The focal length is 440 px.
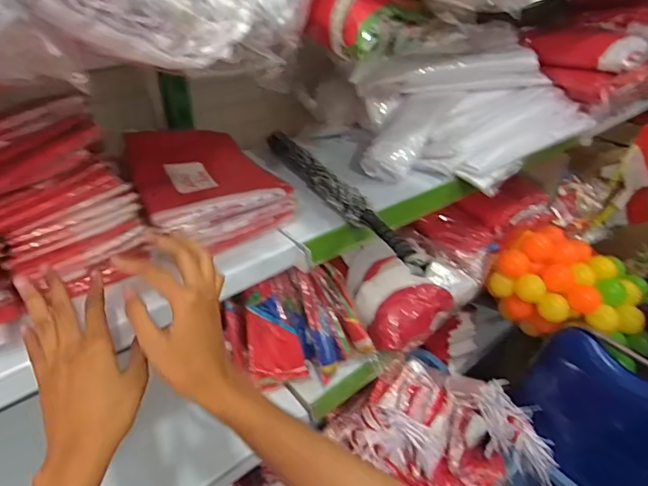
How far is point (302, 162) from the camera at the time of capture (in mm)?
762

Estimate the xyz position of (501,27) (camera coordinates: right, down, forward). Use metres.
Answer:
(0.412, -0.504, 0.995)

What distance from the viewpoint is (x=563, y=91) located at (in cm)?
104.1

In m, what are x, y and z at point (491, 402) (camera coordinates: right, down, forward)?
(0.347, 0.329, 0.943)

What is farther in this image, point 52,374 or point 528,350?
point 528,350

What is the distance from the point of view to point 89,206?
49.8cm

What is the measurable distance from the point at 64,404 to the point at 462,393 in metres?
0.821

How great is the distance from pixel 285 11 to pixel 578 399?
44.67 inches

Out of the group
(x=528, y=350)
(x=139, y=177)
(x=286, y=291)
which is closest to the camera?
(x=139, y=177)

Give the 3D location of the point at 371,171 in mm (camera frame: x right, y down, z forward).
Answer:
(82, -129, 767)

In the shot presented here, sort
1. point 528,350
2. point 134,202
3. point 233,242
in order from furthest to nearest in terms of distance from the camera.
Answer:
point 528,350 → point 233,242 → point 134,202

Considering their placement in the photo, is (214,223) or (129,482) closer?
(214,223)

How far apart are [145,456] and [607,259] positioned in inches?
38.31

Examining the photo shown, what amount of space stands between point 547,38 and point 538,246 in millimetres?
553

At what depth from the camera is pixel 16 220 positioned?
0.464m

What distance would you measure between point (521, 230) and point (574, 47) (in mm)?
448

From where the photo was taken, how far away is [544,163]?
115.5cm

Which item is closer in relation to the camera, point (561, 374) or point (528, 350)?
point (561, 374)

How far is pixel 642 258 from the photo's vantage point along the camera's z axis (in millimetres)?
1024

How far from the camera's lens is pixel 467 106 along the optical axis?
0.917 meters

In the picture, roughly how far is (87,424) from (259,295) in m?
0.456

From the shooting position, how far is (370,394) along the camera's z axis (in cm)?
97.7

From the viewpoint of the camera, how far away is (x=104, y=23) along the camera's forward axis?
251 millimetres
